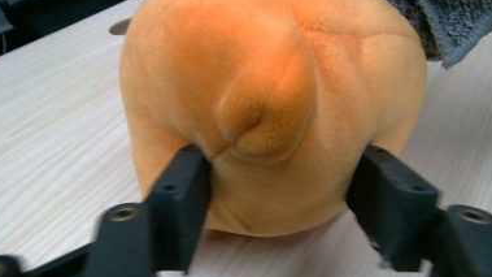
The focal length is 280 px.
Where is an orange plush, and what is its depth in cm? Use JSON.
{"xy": [273, 78], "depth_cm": 7.2}
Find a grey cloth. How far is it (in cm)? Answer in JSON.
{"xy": [452, 18], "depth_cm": 11.9}
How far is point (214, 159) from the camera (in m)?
0.09
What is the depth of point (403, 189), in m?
0.07
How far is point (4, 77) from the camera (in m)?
0.29
